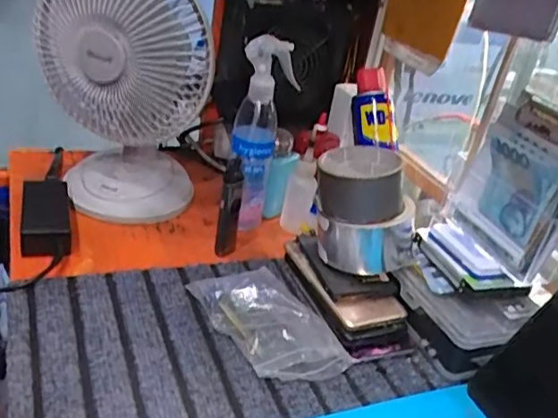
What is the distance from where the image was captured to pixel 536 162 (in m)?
0.485

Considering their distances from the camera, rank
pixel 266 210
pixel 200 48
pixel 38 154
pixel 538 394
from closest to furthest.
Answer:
1. pixel 538 394
2. pixel 200 48
3. pixel 266 210
4. pixel 38 154

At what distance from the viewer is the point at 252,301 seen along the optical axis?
1.771ft

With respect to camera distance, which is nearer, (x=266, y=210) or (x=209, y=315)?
(x=209, y=315)

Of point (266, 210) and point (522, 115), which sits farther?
point (266, 210)

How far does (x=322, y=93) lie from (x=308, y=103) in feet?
0.095

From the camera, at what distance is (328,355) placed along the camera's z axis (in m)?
0.485

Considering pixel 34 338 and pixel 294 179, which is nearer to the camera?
pixel 34 338

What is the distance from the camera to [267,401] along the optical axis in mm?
467

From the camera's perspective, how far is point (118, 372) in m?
0.468

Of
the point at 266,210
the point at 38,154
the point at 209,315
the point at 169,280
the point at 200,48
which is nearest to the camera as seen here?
the point at 209,315

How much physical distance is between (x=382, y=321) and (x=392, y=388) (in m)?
0.066

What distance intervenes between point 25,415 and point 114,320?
0.395 ft

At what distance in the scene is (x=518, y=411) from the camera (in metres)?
0.468

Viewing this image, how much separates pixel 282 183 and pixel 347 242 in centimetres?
18.8

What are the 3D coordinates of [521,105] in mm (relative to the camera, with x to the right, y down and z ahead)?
(225, -96, 537)

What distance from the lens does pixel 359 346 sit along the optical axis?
0.535m

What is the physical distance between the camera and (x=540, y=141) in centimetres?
50.5

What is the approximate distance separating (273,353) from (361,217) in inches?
6.19

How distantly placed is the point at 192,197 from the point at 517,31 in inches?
16.86

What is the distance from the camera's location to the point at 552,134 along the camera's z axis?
507mm

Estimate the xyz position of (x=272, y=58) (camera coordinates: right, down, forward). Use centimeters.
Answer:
(-0.7, -16.7, 64.1)

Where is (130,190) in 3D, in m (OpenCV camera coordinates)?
(-0.182, -0.022, 0.710)
